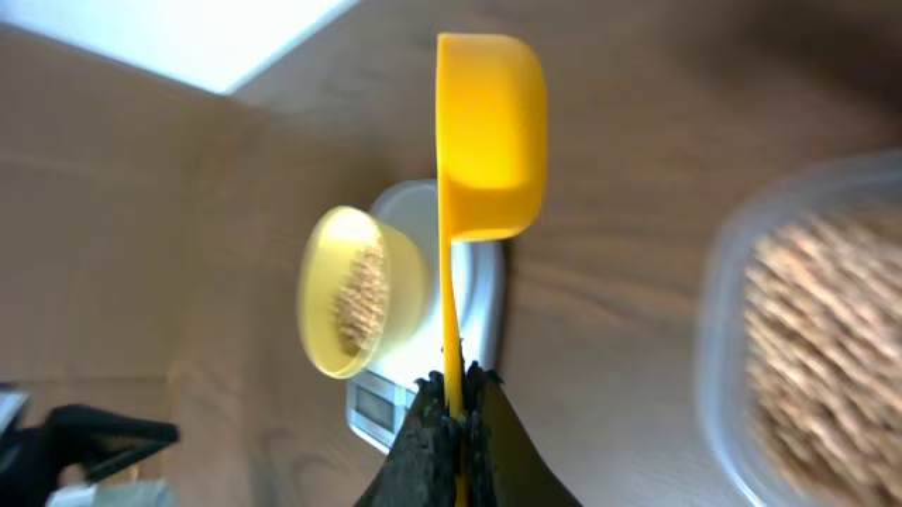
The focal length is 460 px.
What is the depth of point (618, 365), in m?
0.253
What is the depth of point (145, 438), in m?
0.353
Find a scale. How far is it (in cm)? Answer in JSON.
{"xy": [405, 209], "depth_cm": 35.2}
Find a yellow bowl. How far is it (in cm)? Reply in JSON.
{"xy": [348, 230], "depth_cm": 35.1}
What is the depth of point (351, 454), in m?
0.432
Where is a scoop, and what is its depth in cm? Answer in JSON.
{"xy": [489, 82], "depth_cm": 11.4}
